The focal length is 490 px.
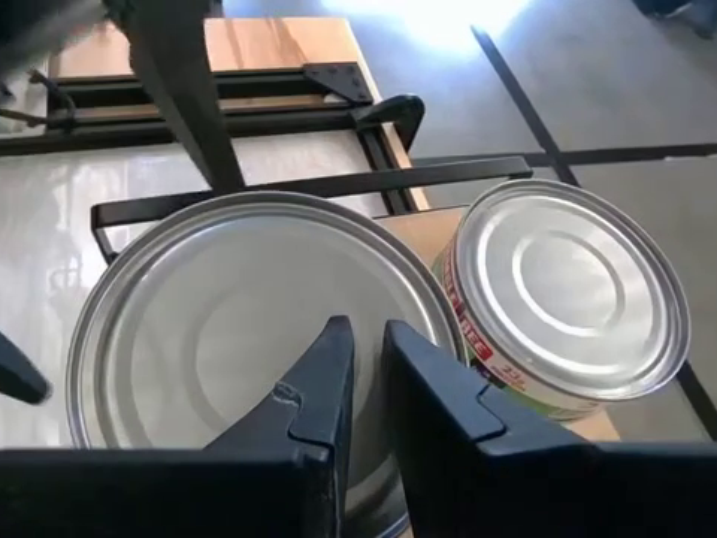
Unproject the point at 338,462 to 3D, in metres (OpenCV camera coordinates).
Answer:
(-0.003, 0.026, 0.064)

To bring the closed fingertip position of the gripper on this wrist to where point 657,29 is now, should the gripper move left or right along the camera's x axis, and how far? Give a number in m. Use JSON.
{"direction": "right", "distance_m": 1.170}

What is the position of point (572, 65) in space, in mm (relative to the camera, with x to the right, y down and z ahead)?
(760, -725, 1768)

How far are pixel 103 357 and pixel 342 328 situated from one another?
5.0 centimetres

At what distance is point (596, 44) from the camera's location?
185.1 centimetres

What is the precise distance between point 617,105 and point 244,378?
6.404 feet

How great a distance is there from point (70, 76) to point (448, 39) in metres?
1.589

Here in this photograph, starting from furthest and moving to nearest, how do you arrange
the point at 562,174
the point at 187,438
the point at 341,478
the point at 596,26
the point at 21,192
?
the point at 596,26
the point at 562,174
the point at 21,192
the point at 187,438
the point at 341,478

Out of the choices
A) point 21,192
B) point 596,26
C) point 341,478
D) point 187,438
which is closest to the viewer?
point 341,478

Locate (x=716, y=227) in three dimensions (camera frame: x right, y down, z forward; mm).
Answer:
(1111, -128, 1569)

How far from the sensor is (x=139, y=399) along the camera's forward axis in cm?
9.8

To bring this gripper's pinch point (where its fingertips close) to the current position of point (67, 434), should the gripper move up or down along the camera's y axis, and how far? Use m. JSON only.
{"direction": "down", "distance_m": 0.073}

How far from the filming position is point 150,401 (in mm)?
98

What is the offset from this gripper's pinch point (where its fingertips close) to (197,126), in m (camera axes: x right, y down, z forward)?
(-0.043, -0.053, 0.005)

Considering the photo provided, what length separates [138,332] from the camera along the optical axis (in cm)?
10.1

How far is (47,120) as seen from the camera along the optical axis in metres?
0.325

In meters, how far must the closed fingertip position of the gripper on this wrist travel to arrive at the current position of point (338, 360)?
0.026

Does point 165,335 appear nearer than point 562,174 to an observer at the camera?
Yes

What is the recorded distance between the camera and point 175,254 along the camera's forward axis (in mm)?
107

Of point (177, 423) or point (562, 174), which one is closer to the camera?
point (177, 423)

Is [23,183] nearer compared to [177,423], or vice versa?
[177,423]

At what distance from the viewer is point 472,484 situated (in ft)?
0.202

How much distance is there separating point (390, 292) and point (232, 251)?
0.037 meters

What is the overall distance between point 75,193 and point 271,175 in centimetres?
13.3

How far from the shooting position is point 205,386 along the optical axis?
10.1 cm

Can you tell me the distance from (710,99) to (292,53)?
2021 millimetres

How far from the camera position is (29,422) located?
0.253m
